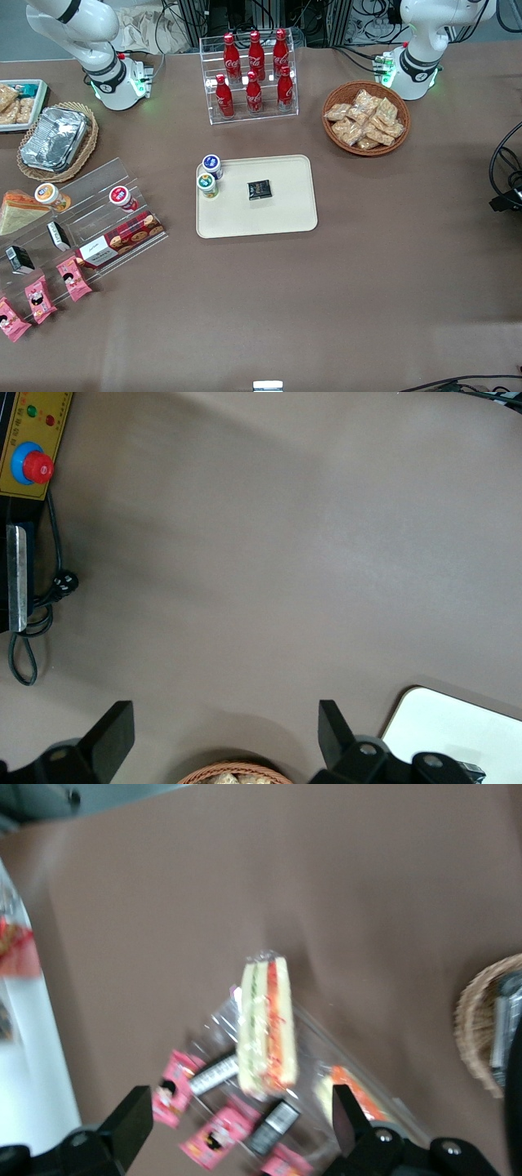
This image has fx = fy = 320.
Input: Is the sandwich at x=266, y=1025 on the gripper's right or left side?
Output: right
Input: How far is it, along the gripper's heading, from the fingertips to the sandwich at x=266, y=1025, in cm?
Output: 13.8 cm
